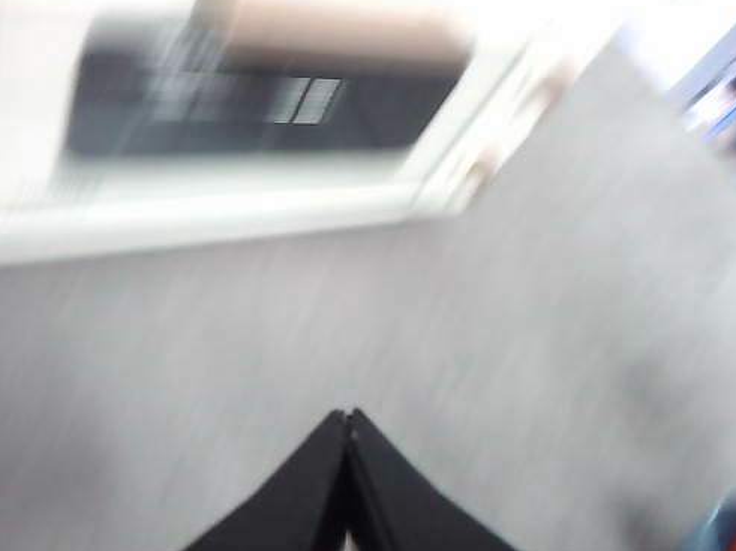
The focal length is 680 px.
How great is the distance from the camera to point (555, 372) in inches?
20.88

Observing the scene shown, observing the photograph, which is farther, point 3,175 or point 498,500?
point 498,500

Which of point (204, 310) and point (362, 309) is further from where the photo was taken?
point (362, 309)

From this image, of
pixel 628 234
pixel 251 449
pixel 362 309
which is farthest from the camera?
pixel 628 234

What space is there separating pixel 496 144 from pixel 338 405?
8.56 inches

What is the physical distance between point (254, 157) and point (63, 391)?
0.163 m

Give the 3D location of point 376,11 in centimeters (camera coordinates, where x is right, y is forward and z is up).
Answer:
(0.4, 33.0, 12.6)

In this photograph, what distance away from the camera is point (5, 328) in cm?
35.3

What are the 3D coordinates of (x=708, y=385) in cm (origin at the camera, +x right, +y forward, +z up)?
(30.0, 61.2, -9.8)

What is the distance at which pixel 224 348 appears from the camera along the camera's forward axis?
407 millimetres

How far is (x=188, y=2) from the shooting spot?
0.276 m

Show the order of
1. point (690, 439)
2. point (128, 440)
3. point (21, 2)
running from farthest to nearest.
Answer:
point (690, 439)
point (128, 440)
point (21, 2)

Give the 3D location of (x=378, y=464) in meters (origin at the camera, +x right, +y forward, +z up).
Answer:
(0.002, 0.105, -0.029)

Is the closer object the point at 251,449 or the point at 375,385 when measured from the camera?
the point at 251,449

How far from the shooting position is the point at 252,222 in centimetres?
44.6

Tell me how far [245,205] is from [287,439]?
0.147 meters

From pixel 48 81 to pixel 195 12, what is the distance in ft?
0.216

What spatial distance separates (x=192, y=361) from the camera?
1.284ft

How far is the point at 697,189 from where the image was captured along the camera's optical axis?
834 mm

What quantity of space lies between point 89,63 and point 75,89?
1.5 cm

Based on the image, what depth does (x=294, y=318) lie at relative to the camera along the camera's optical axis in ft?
1.455

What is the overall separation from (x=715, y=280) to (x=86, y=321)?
62.6cm

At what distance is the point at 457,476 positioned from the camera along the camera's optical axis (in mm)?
431
